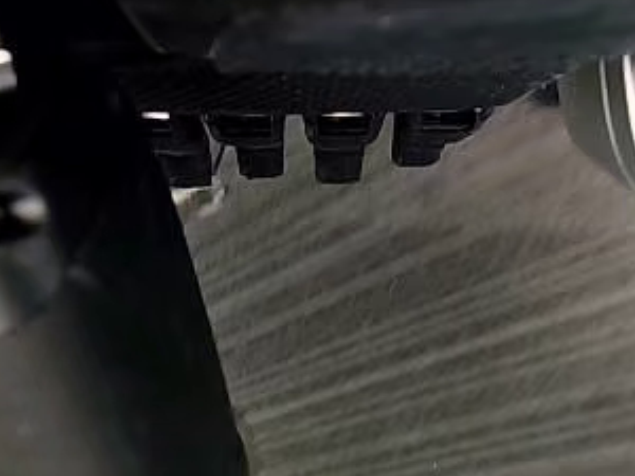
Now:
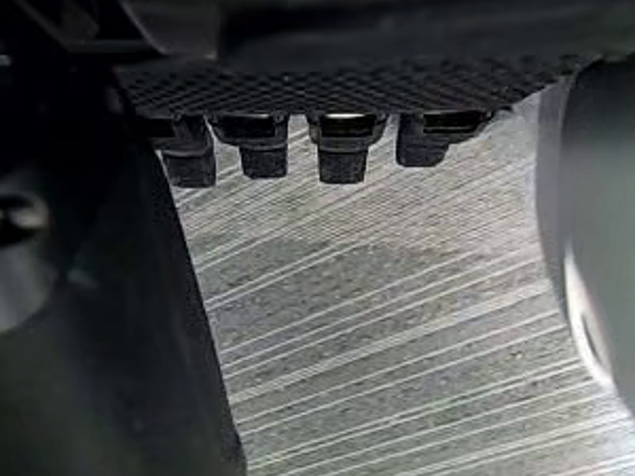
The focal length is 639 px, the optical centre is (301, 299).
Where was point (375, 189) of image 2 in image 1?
[512, 170]
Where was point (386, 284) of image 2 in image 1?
[524, 266]
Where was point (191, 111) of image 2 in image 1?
on the gripper
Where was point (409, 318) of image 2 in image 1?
[550, 301]
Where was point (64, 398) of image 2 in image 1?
on the gripper
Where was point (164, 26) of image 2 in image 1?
on the gripper
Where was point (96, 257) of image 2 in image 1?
on the gripper
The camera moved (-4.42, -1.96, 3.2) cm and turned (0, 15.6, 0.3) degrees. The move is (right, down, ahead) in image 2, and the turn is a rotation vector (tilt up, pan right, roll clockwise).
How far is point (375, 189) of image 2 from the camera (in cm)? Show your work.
In image 1: (512, 170)
Lens distortion: small
With the camera's turn undone = (512, 170) rotated by (0, -15.6, -0.3) degrees = (330, 176)
Parallax in x = 330 - 375 = -45 px
Pixels from centre = 330 - 301 = 29 px
Depth = (focal length * move right - pixels from centre * move ahead) / parallax = (639 * (-4.42) - 29 * 3.2) / (-45) = (-2824.38 - 92.8) / (-45) = -2917.18 / (-45) = 64.8 cm
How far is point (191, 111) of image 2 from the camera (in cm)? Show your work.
In image 1: it moves with the camera, so can't triangulate
Depth by eye: about 8.0 cm
